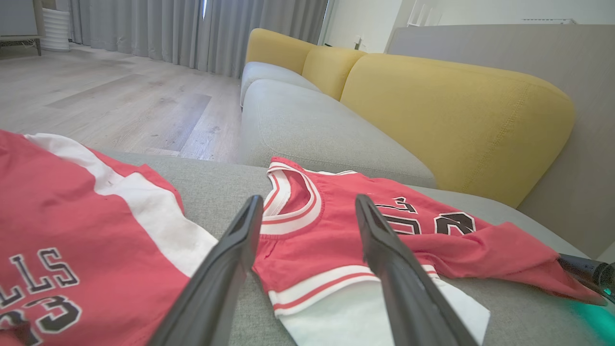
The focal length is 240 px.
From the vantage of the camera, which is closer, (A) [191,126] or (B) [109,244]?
(B) [109,244]

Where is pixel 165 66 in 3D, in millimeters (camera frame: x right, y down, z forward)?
(-1655, -1375, 2676)

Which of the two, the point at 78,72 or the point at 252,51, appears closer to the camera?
the point at 78,72

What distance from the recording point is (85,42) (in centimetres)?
260.6

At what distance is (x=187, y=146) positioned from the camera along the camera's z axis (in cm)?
113.9

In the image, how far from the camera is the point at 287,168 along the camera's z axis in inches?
12.51

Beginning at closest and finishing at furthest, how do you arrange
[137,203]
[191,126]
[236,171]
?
[137,203] → [236,171] → [191,126]

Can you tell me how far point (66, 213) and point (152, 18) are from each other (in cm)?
365.0

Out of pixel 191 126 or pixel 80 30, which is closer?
pixel 191 126

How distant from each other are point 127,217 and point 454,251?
0.943 ft

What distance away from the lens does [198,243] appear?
0.610 ft

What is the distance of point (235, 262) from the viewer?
0.235ft

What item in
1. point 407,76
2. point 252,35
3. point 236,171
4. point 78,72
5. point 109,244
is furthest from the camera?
point 252,35

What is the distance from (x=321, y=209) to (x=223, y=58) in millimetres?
3472

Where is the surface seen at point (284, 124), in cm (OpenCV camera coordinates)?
(-6.4, -16.8, 65.9)

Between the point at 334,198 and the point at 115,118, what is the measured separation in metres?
1.429

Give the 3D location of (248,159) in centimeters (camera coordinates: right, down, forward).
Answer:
(-15.0, -6.3, 59.6)

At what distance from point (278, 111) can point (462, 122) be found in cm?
56.8

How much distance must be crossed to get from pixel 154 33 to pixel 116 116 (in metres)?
2.303

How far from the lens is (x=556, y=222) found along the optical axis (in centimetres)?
68.5

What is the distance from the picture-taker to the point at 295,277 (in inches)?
6.94

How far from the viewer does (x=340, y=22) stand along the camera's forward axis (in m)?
2.526

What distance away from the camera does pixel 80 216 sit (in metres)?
0.148
